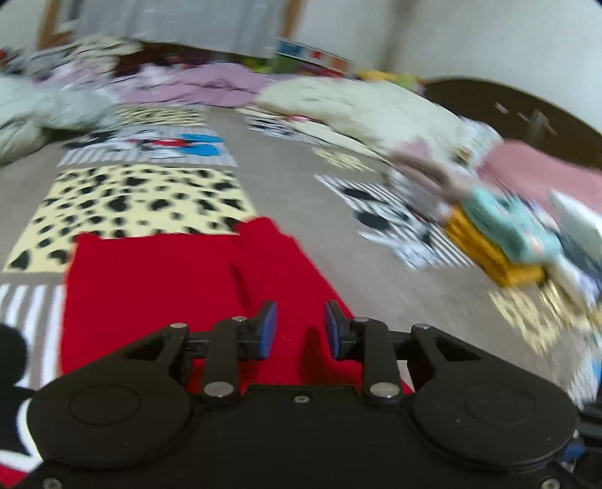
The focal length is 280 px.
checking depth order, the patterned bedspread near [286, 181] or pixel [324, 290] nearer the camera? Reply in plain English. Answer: The patterned bedspread near [286, 181] and pixel [324, 290] differ in depth, and the closer of them is pixel [324, 290].
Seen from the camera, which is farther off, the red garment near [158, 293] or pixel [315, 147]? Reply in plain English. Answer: Of the red garment near [158, 293] and pixel [315, 147], the more distant from the viewpoint is pixel [315, 147].
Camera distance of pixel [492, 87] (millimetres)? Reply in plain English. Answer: Looking through the camera, pixel [492, 87] is about 965 millimetres away.
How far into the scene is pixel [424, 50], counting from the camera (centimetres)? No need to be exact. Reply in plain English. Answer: Seen from the camera, pixel [424, 50] lies at a depth of 132 centimetres.
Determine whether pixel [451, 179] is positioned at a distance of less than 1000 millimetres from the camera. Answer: yes
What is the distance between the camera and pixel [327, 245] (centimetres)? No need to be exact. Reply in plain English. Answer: Pixel [327, 245] appears at a camera distance of 35 centimetres.
